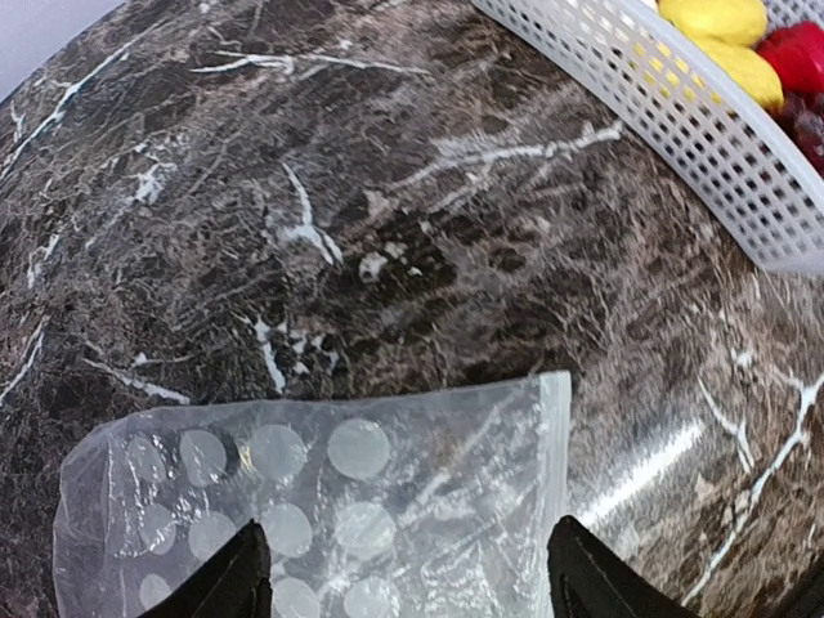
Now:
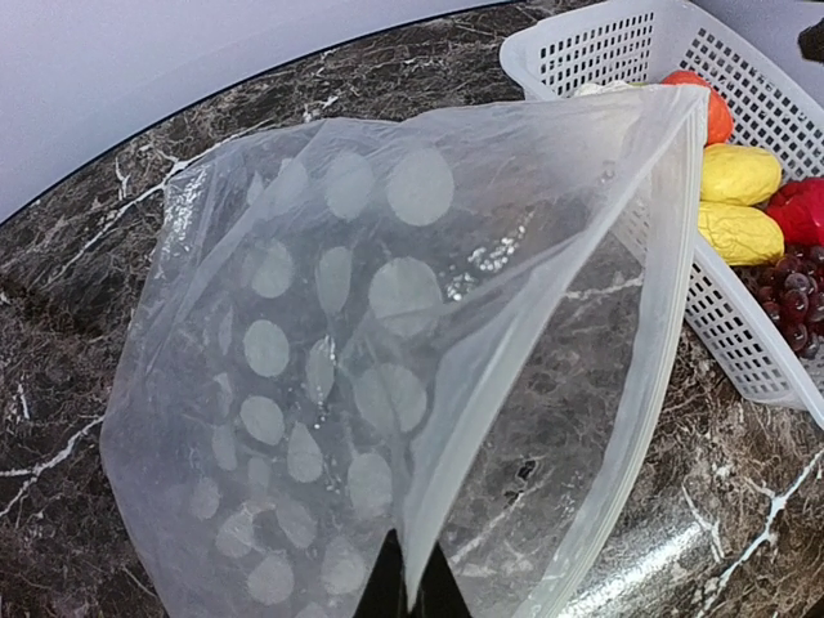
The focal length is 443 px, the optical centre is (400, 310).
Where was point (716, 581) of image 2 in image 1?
[747, 495]
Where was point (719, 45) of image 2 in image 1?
out of view
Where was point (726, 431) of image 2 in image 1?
[743, 310]
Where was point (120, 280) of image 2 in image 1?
[17, 225]
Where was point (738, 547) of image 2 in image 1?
[769, 452]
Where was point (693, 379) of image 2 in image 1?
[696, 247]
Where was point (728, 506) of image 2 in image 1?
[753, 402]
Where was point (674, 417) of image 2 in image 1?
[679, 294]
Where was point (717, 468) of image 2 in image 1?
[737, 355]
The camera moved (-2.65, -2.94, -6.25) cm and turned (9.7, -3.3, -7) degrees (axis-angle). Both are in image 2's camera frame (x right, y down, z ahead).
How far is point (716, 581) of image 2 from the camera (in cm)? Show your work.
In image 1: (747, 495)
Lens distortion: too large to triangulate
Estimated depth ~ 21.8 cm
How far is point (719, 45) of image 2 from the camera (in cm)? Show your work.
In image 1: out of view, so can't triangulate
Estimated depth ~ 29.3 cm
